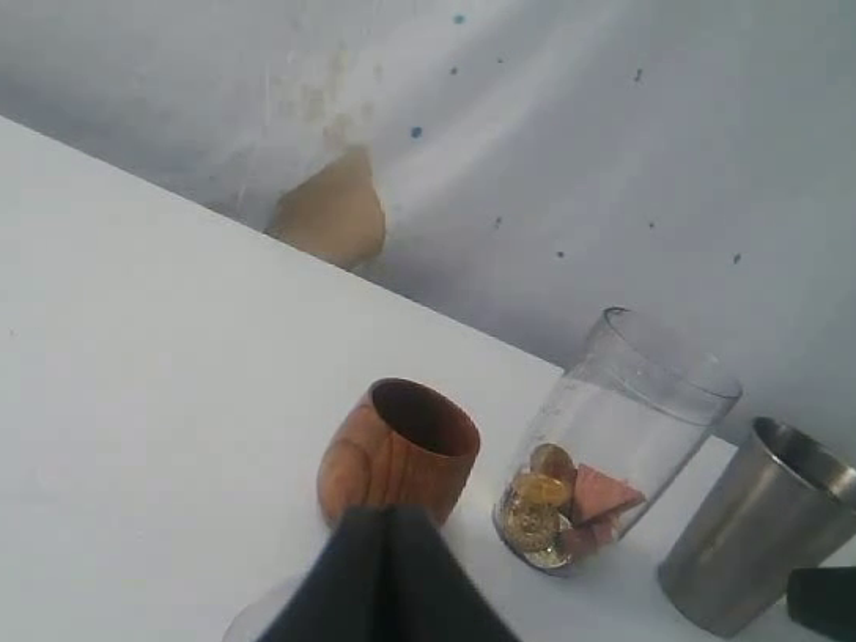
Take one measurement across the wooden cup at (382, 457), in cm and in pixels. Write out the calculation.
Actual size ≈ 6.9 cm
Opposite edges: (334, 436), (459, 493)
Apparent size = sqrt((459 - 334)^2 + (493 - 436)^2) = 137 px
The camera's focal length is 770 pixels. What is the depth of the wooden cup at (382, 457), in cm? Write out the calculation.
Depth = focal length * actual size / apparent size = 770 * 6.9 / 137 = 38.8 cm
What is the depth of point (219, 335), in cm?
53.8
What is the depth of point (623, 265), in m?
0.768
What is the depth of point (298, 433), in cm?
47.6
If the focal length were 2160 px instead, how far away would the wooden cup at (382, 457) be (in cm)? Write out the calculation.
Depth = focal length * actual size / apparent size = 2160 * 6.9 / 137 = 108.8 cm
